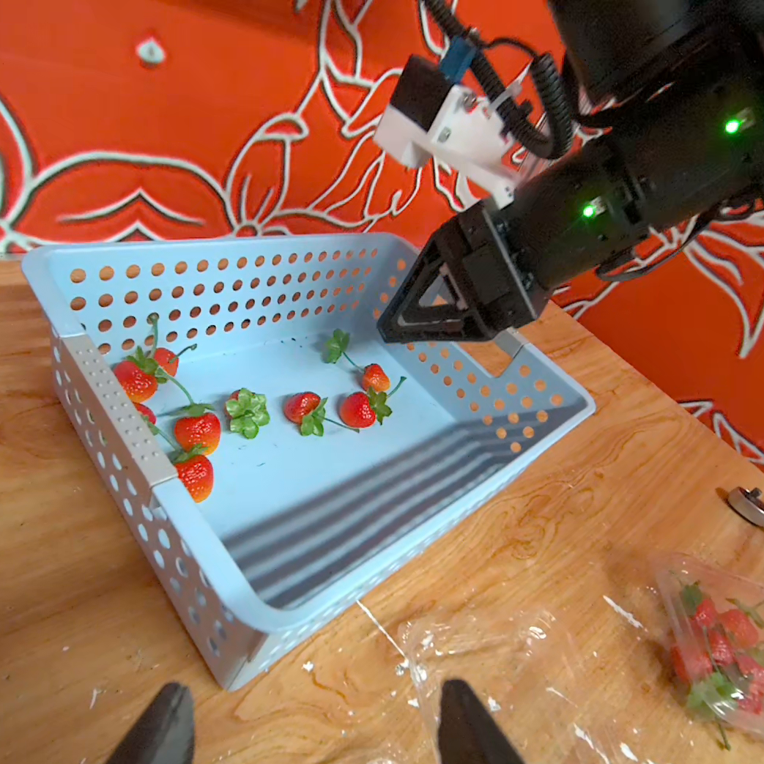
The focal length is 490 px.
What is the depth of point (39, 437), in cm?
26.7
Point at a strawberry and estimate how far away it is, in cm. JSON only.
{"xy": [735, 620], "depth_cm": 30.5}
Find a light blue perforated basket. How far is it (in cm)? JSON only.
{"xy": [319, 510], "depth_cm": 29.5}
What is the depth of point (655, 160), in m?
0.230
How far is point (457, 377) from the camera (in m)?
0.393
